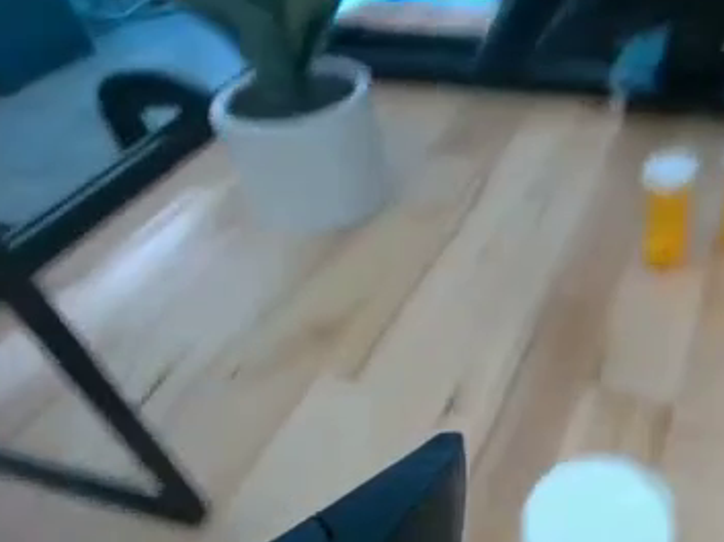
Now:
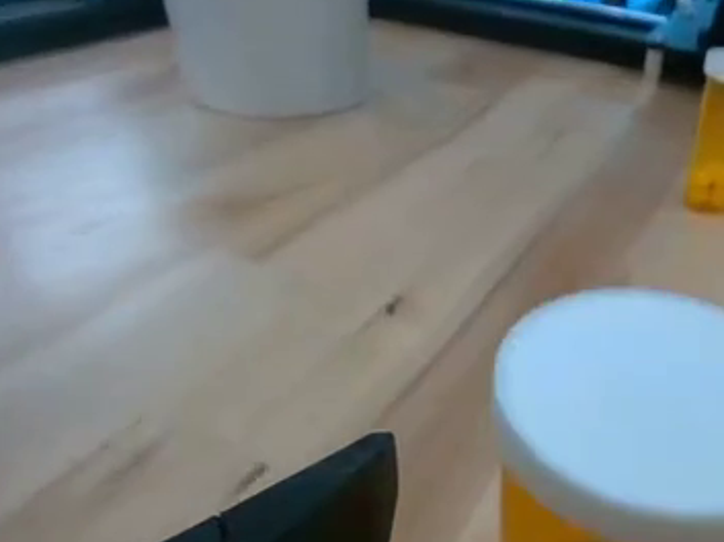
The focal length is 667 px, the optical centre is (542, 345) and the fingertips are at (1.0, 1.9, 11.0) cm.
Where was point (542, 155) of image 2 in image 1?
[535, 225]
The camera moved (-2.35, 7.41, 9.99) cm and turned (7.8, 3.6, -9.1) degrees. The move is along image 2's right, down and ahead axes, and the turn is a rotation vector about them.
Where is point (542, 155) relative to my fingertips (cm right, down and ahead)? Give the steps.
Match in image 1: (535, 225)
Lens distortion: small
Without the rotation = (535, 225) rotated by (-7.8, -3.6, 9.1) degrees = (505, 314)
Disparity in y = 314 - 155 = 159 px
Pixels from centre = 314 - 345 = -31 px
Depth = (focal length × move down - pixels from centre × move ahead) / disparity = (667 × 7.41 - (-31) × 9.99) / 159 = (4942.47 - (-309.69)) / 159 = 5252.16 / 159 = 33.0 cm
Right of the camera = (x - centre x) × depth / focal length = (542 - 542) × 33.0 / 667 = 0.0 cm
Down from the camera = (y - centre y) × depth / focal length = (155 - 345) × 33.0 / 667 = -9.4 cm
From the fingertips = (right, down, depth) - fingertips = (0.0, -9.4, 33.0) - (1.0, 1.9, 11.0) = (-1.0, -11.3, 22.0) cm
Between the fingers? no
